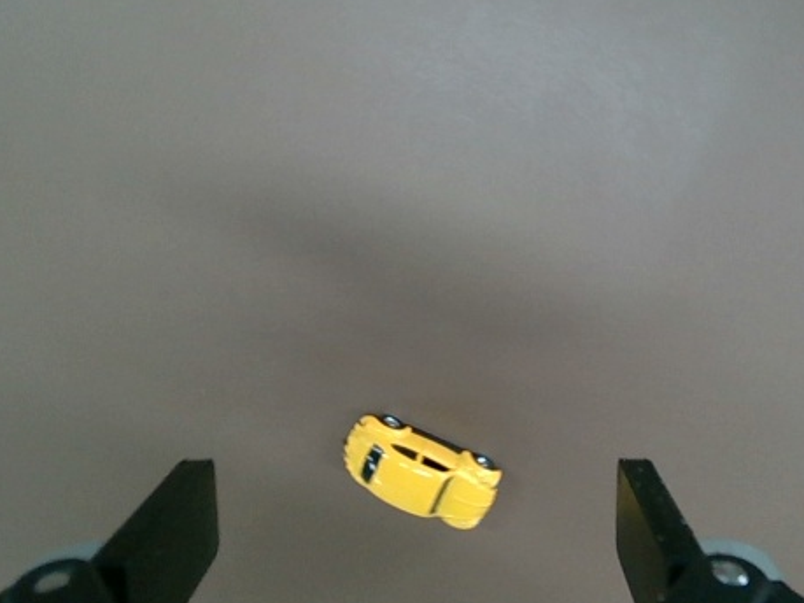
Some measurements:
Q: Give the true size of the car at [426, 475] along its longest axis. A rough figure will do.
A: 11 centimetres
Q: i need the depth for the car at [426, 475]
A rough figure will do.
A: 43 centimetres
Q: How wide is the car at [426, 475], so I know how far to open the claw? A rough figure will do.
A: 5 centimetres
